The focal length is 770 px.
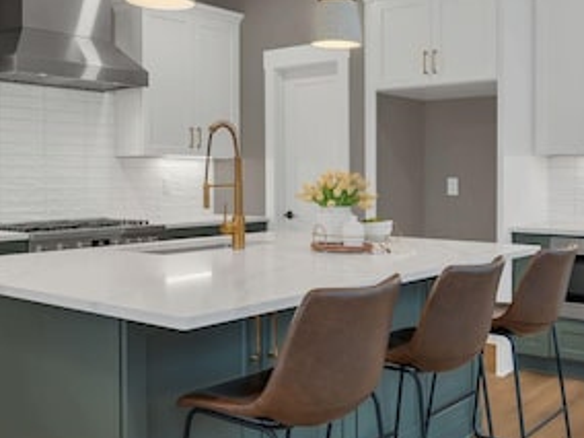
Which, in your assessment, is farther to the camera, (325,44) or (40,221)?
(40,221)

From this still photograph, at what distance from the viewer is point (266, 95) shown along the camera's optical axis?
5937mm

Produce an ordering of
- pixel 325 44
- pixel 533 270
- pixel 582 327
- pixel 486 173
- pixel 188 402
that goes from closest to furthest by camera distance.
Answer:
1. pixel 188 402
2. pixel 533 270
3. pixel 325 44
4. pixel 582 327
5. pixel 486 173

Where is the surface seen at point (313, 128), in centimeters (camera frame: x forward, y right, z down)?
(572, 17, -68)

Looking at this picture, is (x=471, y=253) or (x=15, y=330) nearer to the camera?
(x=15, y=330)

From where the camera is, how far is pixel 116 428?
2056mm

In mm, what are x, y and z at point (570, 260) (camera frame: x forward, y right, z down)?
(2967, 1113, 164)

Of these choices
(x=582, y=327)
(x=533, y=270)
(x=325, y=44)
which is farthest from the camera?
(x=582, y=327)

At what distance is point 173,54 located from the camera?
18.4ft

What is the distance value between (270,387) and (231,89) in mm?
4395

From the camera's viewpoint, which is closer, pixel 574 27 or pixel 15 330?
pixel 15 330

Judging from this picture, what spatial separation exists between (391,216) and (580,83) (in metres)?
1.60

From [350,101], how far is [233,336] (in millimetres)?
3296

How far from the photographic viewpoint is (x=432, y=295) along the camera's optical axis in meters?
2.37

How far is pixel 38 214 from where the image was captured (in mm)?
5227

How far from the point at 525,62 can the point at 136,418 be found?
3.65m

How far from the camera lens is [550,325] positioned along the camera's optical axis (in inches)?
119

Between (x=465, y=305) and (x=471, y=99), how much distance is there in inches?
133

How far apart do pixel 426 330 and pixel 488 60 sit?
270 centimetres

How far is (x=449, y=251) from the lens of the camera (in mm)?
3083

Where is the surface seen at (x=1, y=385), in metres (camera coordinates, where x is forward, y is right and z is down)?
(2.43, -0.87, 0.50)

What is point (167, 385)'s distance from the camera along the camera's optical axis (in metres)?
2.15

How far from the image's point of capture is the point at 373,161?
5290mm
